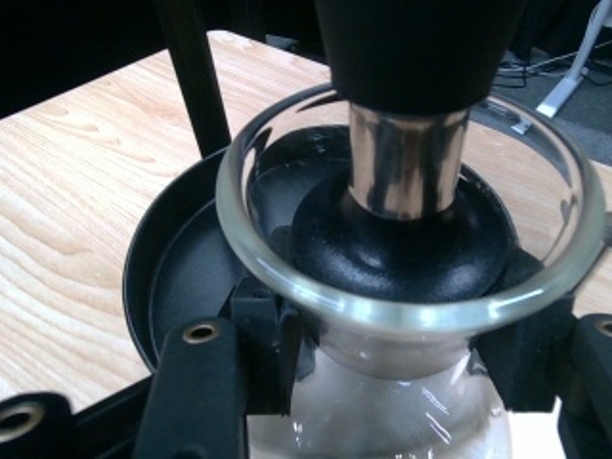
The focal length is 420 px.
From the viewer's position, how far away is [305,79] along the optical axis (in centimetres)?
48.2

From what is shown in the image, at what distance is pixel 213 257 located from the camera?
1.015 ft

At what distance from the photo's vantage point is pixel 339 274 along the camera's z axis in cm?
7.3

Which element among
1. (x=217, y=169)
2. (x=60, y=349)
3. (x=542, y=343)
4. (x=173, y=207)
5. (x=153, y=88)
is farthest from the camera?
(x=153, y=88)

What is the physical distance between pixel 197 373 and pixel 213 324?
0.013 m

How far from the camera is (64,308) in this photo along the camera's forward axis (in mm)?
285

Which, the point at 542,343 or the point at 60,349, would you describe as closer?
the point at 542,343

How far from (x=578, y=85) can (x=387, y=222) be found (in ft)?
6.689

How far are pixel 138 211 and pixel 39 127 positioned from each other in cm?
17.3

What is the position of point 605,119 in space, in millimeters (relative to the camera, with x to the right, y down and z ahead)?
(1150, -424, 1486)

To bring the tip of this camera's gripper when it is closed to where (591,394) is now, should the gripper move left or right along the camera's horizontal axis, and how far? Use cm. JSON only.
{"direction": "right", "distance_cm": 2.4}

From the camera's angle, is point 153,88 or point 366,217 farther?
point 153,88

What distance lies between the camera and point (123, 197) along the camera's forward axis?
357 millimetres

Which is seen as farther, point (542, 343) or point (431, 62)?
point (542, 343)

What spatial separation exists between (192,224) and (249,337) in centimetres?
26.3

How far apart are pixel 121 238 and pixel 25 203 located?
3.76 inches

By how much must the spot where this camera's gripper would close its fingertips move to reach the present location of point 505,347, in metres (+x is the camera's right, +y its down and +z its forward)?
(0.019, 0.014, -0.034)

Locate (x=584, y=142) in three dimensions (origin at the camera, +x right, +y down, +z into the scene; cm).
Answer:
(99.9, -31.3, 139.6)

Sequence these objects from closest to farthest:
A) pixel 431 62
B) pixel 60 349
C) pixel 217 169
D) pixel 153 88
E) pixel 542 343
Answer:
pixel 431 62 < pixel 542 343 < pixel 60 349 < pixel 217 169 < pixel 153 88

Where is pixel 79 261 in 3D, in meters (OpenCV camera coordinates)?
(-0.162, 0.023, 0.313)

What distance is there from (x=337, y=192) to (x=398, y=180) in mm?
17

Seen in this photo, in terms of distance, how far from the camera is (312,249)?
77 mm

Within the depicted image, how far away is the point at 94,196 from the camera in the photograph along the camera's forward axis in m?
0.359

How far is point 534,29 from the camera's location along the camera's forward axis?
1.750 metres

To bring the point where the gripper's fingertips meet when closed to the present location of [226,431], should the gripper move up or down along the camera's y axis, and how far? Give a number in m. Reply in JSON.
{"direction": "down", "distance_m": 0.016}

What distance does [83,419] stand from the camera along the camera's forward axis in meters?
0.066

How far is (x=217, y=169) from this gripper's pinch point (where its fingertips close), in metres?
0.244
